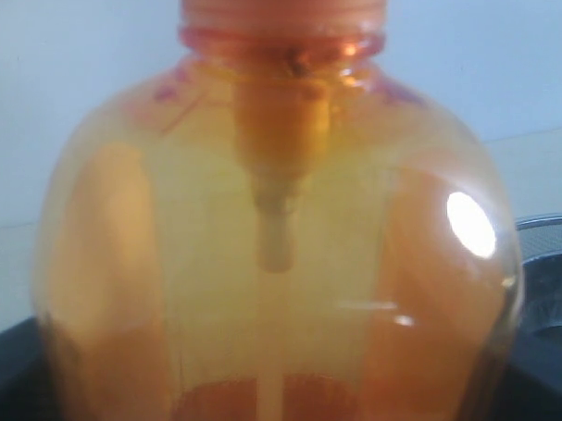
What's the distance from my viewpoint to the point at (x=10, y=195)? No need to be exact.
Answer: Maybe 0.47 metres.
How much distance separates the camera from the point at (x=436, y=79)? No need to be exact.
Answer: Roughly 0.49 metres from the viewpoint.
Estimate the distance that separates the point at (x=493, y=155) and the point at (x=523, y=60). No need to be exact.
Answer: I'd say 0.11 metres.
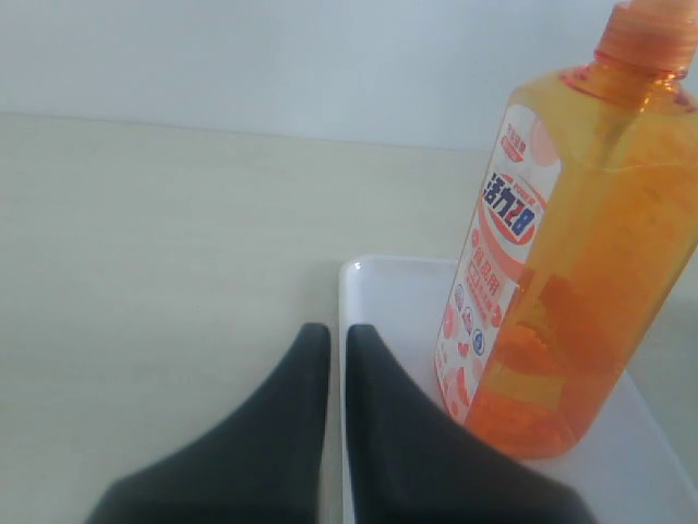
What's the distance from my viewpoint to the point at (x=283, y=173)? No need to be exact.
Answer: Maybe 0.60 metres.
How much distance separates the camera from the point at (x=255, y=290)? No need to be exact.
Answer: Roughly 0.42 metres from the viewpoint.
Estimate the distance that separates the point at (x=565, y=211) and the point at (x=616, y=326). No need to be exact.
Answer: I'd say 0.07 metres.
